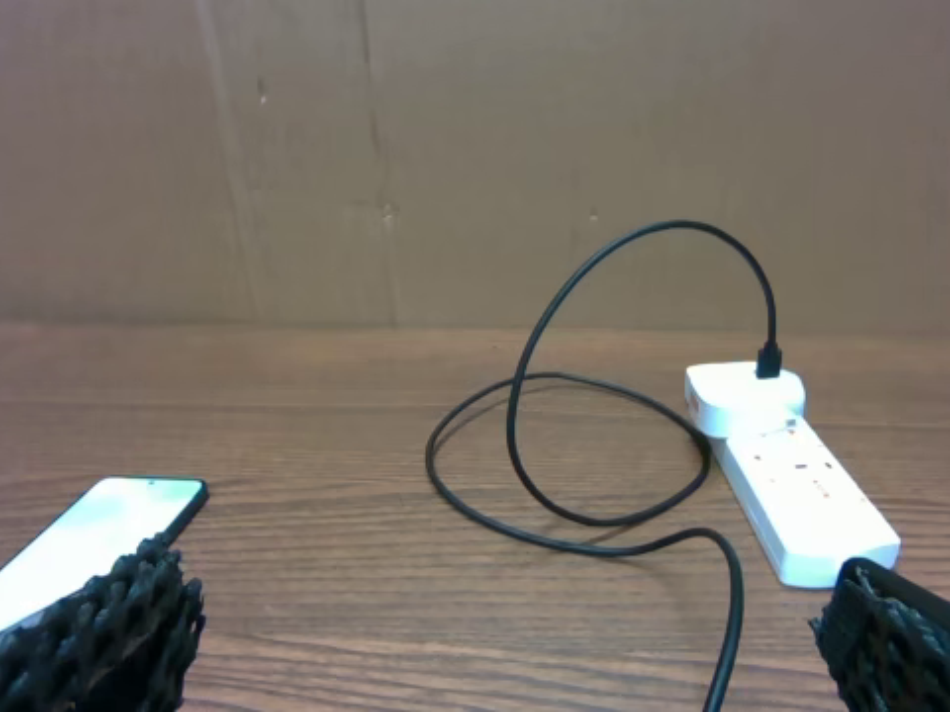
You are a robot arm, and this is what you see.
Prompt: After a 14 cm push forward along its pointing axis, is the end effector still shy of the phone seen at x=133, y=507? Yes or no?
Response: Yes

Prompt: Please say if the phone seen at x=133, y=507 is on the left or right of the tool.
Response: For the phone seen at x=133, y=507, it's left.

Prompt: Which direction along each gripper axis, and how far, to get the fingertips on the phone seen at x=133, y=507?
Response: You'd move 23.5 cm left, 17.3 cm down and 23.8 cm forward.

